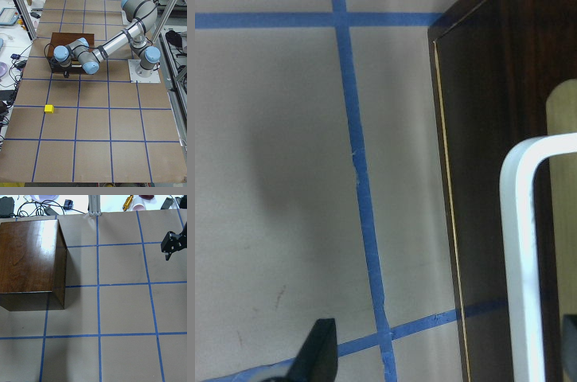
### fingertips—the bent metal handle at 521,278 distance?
About 4.0 cm.

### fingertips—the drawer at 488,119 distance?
About 11.8 cm.

